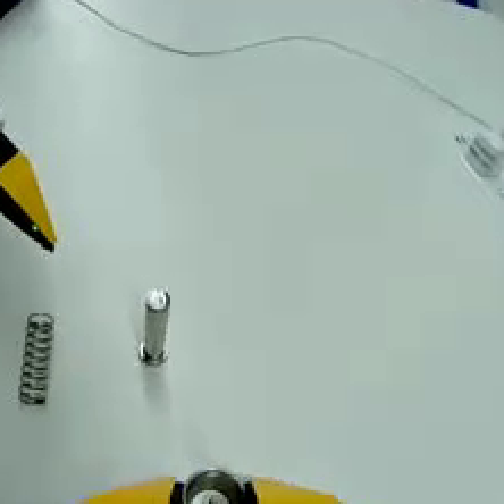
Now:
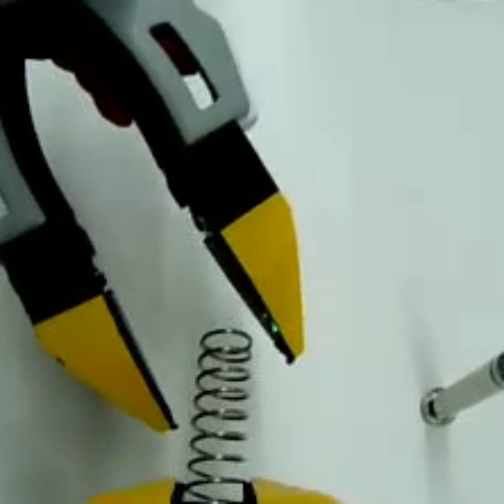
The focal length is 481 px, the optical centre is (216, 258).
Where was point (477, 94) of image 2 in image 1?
[204, 130]
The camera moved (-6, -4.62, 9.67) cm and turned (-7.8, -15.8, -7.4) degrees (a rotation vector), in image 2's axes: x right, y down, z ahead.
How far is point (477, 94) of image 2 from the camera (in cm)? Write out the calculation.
In image 1: (204, 130)
Lens distortion: too large to triangulate
Estimated depth ≈ 27.4 cm
